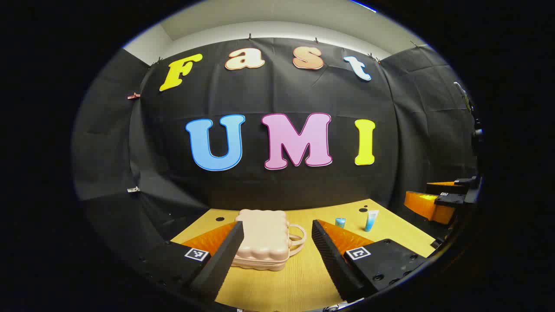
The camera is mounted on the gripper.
The distance separating the short blue tube at (340, 222) and the taller light-blue tube at (371, 220) is roughly 15.9 cm.
Relative to the camera, pixel (243, 147) is deeper than the small pink suitcase at (264, 238) by 30.6 cm.
The distance between the lens and the taller light-blue tube at (371, 220) is 45.1 cm.
A string stretched from pixel (243, 147) to pixel (328, 69) would measure 77.2 cm.
